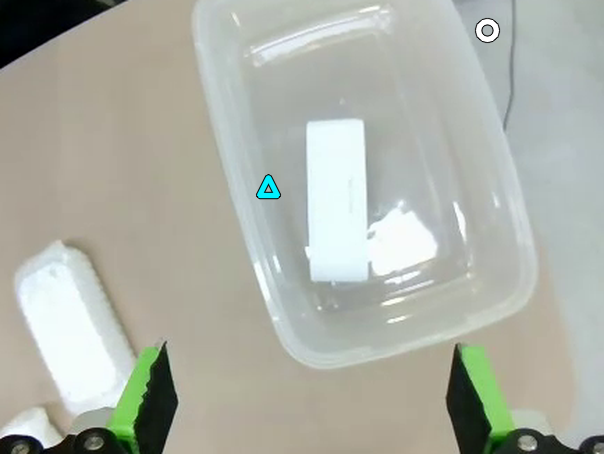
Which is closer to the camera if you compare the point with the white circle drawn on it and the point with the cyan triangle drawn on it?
point with the cyan triangle drawn on it

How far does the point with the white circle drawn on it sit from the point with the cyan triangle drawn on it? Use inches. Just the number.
38.6

